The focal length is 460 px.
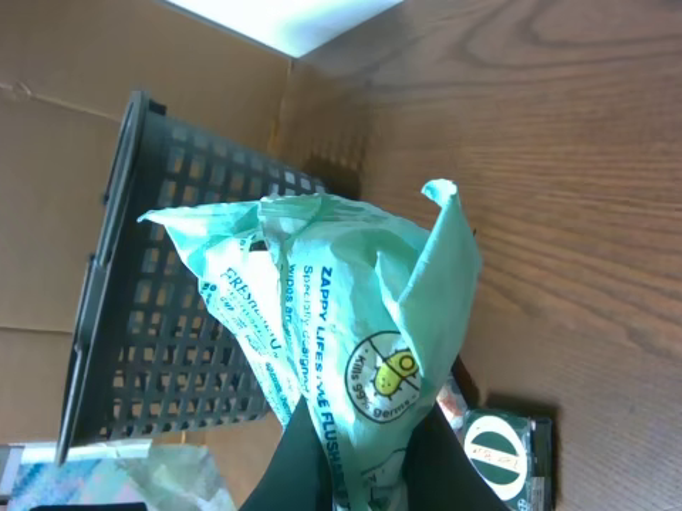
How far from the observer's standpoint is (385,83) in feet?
1.964

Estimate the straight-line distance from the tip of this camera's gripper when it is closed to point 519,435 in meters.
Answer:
0.262

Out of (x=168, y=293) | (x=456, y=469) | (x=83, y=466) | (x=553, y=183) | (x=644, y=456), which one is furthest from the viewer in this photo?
(x=83, y=466)

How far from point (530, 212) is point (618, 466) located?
0.188m

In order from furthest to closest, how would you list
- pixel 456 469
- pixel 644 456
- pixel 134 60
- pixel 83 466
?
1. pixel 83 466
2. pixel 134 60
3. pixel 644 456
4. pixel 456 469

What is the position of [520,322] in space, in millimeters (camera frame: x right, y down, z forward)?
(140, 52, 354)

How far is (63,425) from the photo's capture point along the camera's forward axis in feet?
1.637

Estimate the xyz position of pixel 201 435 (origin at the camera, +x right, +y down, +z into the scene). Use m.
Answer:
(-0.288, 0.372, 0.958)

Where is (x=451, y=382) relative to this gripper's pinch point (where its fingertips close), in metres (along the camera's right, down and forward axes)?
(0.092, 0.074, 0.296)

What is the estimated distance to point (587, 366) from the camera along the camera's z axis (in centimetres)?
30.3

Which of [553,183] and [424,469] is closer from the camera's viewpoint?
[424,469]

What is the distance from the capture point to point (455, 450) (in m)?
0.064

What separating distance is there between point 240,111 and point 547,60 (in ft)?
2.098

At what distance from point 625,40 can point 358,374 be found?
14.39 inches

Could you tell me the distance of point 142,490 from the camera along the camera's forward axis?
92.1cm

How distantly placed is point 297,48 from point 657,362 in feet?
2.630

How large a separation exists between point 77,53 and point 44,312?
1.437 feet

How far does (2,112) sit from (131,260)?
47.4 centimetres

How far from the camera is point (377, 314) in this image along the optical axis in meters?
0.072

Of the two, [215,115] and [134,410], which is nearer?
[134,410]

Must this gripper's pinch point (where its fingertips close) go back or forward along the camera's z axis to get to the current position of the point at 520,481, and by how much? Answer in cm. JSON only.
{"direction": "forward", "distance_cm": 20.9}

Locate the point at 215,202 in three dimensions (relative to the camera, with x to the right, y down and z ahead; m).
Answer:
(-0.136, -0.058, 0.505)

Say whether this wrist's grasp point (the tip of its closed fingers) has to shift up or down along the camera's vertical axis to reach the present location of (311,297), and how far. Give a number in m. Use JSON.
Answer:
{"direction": "up", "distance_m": 0.028}

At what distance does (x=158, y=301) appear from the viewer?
0.505 meters

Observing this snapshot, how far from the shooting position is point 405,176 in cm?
52.1

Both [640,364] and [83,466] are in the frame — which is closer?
[640,364]

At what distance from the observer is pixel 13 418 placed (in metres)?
0.799
